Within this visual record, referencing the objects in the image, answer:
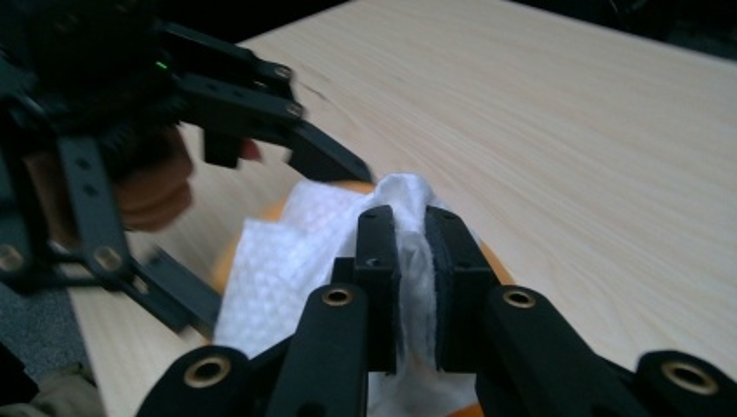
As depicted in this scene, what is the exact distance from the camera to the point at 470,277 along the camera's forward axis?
0.07m

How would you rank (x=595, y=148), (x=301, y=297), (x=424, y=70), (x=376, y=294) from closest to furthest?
(x=376, y=294) → (x=301, y=297) → (x=595, y=148) → (x=424, y=70)

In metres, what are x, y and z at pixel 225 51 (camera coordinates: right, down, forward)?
(-0.066, -0.073, 0.174)

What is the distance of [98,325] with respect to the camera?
23.4cm

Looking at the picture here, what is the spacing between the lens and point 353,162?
6.40 inches

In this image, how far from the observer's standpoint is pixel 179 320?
11.1 cm

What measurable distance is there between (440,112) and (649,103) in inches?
7.59

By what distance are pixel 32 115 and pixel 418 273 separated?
13.9cm

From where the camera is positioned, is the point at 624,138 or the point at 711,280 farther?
the point at 624,138

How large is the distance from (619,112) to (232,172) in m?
0.35

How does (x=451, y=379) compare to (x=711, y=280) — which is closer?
(x=451, y=379)

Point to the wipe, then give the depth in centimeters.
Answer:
(287, 252), 10.8 centimeters

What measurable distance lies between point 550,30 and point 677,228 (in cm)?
31.5

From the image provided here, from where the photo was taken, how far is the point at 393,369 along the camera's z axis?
0.245 feet

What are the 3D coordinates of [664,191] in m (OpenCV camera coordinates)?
(0.217, -0.012, 0.274)

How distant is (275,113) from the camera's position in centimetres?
16.0

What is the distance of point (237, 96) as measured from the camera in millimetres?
159

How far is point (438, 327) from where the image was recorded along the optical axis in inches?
3.11
